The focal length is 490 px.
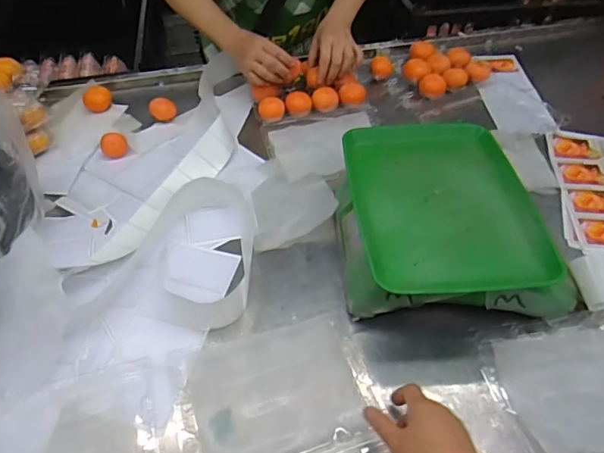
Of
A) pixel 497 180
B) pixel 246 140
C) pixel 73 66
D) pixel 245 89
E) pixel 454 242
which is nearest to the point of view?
pixel 454 242

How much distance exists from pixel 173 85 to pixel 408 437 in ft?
2.771

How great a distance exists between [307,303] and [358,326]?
0.075 meters

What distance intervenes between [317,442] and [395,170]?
369 millimetres

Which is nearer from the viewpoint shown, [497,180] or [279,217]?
[497,180]

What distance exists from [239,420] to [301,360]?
102 mm

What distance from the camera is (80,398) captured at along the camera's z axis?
22.61 inches

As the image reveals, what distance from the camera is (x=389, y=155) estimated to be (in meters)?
0.712

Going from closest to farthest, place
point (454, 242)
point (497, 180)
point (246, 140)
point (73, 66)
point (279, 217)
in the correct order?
point (454, 242)
point (497, 180)
point (279, 217)
point (246, 140)
point (73, 66)

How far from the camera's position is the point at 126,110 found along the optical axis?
0.994 m

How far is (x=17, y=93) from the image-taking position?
857mm

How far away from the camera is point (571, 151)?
889mm

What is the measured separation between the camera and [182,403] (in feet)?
1.888

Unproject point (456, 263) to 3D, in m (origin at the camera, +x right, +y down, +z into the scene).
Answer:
(0.182, 0.043, 0.589)

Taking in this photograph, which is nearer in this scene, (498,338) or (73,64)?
(498,338)

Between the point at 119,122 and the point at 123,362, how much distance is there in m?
0.523

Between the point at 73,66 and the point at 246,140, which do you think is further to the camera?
the point at 73,66

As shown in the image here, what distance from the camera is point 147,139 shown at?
0.921m

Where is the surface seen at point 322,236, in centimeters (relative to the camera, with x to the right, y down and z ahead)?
(3.1, 1.5, 75.2)

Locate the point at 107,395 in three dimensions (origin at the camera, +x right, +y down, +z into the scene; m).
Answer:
(-0.232, 0.201, 0.579)

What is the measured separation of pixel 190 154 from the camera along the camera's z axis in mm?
844

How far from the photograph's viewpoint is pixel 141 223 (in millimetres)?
774
